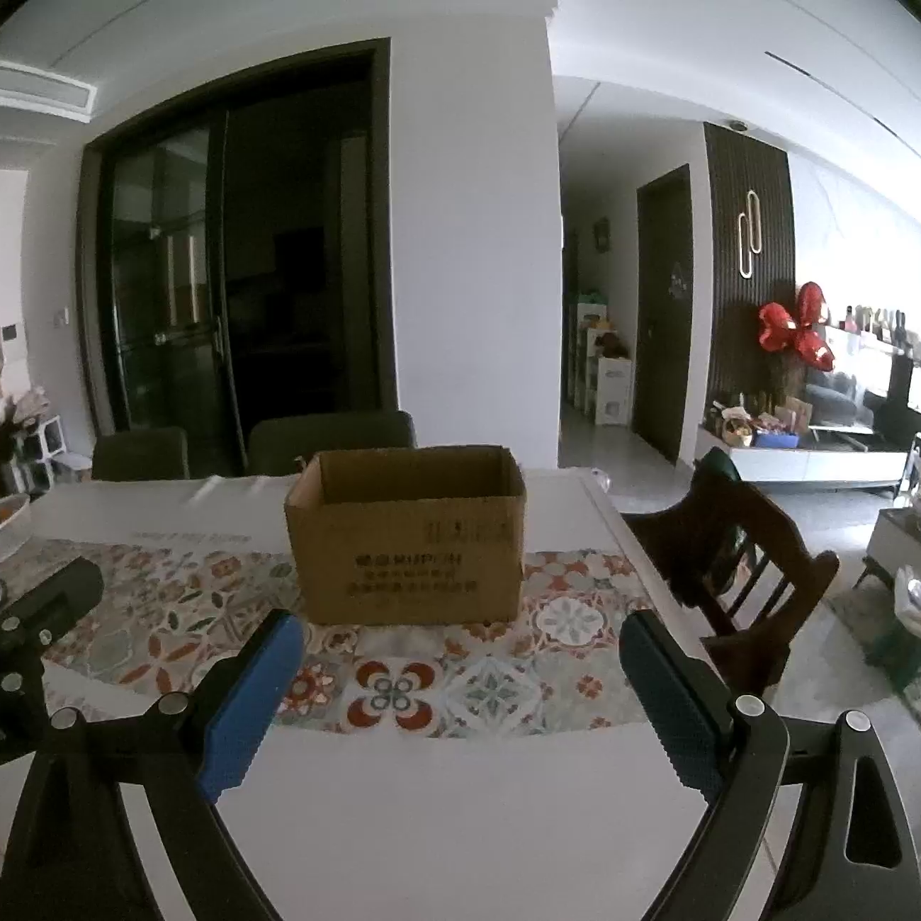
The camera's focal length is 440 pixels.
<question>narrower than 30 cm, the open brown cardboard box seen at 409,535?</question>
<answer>Yes.</answer>
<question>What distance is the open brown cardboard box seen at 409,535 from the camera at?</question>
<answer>40 cm.</answer>
